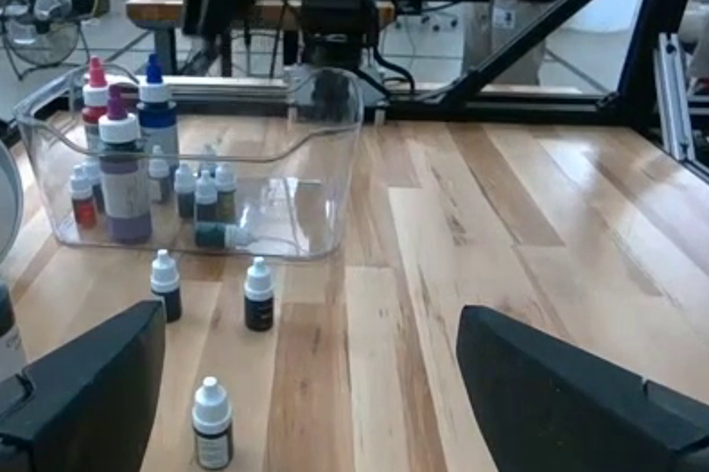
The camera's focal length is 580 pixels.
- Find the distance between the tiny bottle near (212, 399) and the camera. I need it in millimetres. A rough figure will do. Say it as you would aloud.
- Two hundred sixty-three millimetres.
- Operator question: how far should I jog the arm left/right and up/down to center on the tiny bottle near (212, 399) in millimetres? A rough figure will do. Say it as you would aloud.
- Left by thirty-seven millimetres / down by one hundred five millimetres.
